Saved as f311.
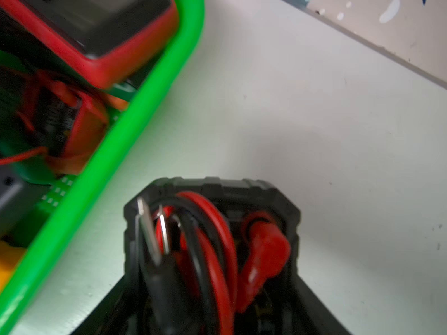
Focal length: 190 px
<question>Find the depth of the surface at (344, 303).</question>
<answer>8.7 in.</answer>
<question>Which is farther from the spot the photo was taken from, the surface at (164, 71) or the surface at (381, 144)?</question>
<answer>The surface at (381, 144).</answer>
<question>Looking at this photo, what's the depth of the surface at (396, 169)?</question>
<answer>10.6 in.</answer>
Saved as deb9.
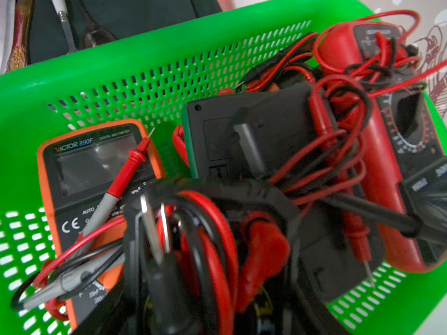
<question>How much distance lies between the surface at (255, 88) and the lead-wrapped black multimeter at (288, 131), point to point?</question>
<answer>3.8 in.</answer>
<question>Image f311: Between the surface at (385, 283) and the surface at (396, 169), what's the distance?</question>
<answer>5.3 in.</answer>
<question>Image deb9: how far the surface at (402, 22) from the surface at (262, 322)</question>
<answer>19.2 in.</answer>
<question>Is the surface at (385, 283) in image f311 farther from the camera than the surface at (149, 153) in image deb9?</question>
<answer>Yes.</answer>
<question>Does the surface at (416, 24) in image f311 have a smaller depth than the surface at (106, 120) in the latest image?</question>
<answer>No.</answer>
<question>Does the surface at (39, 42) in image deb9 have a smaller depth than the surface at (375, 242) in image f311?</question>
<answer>Yes.</answer>
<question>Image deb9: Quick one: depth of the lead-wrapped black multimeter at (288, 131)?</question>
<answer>4.3 in.</answer>
